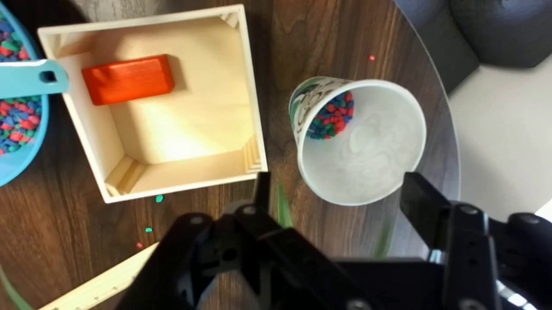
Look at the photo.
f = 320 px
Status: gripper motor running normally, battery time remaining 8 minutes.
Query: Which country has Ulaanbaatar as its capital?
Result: Mongolia
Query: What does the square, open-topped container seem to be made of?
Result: Light-coloured wood
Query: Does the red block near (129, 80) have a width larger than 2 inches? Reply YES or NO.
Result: NO
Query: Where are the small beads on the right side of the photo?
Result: They are inside the white cup, with a few loose ones on the table nearby.
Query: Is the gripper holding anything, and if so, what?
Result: No, the gripper does not appear to be holding anything.
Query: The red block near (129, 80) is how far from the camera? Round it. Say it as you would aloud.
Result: ten inches
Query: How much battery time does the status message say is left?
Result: The status message says 8 minutes of battery time are left.
